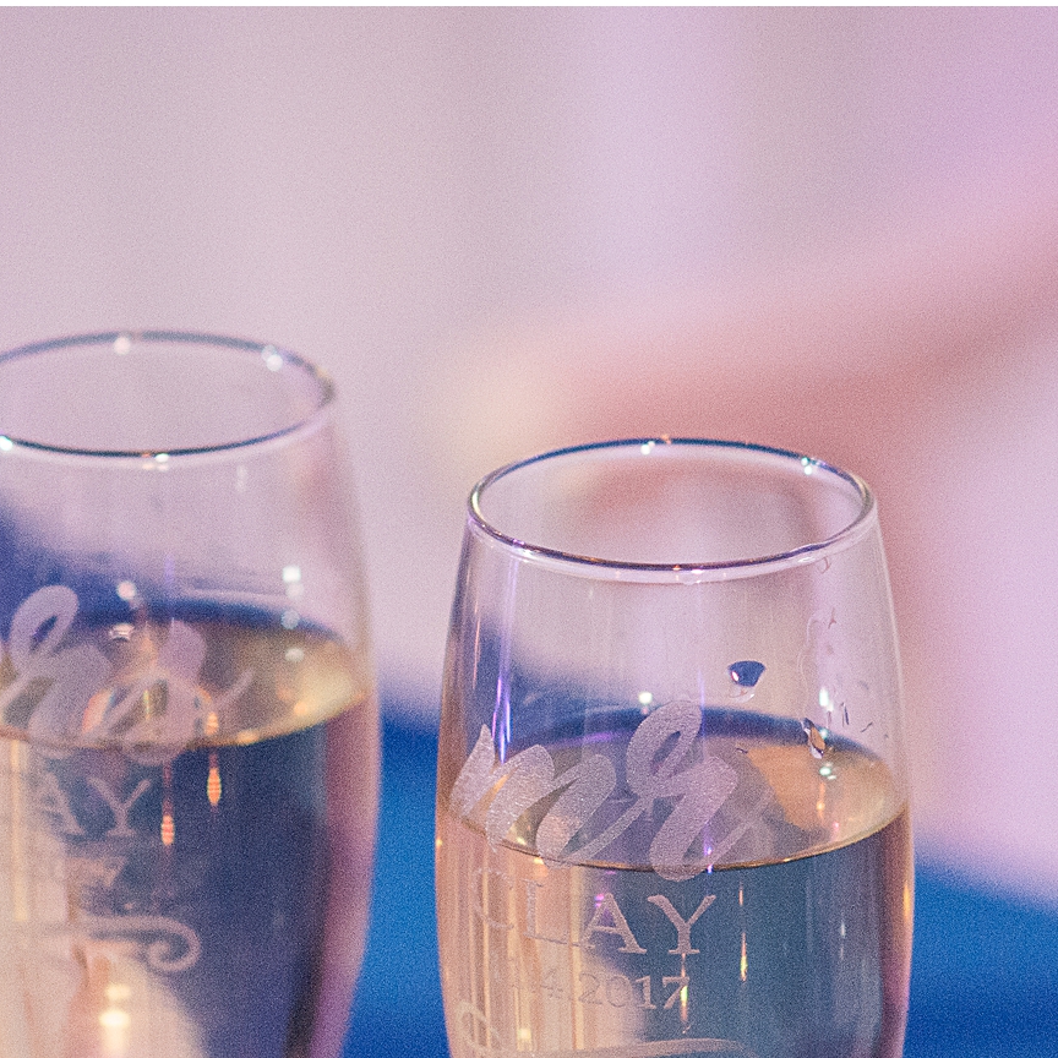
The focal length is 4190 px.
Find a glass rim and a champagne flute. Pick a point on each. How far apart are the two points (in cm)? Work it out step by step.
Glass rim: pixel (681, 445), depth ≈ 54.2 cm
Champagne flute: pixel (150, 833), depth ≈ 55.2 cm
Gap across the image ≈ 8.6 cm
Depth gap = 55.2 - 54.2 = 1.0 cm
Straight-line distance = √(gap across the image² + depth gap²) = √(8.6² + 1.0²) = 8.7 cm
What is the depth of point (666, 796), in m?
0.502
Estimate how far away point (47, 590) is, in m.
0.557
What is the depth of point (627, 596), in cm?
49.8
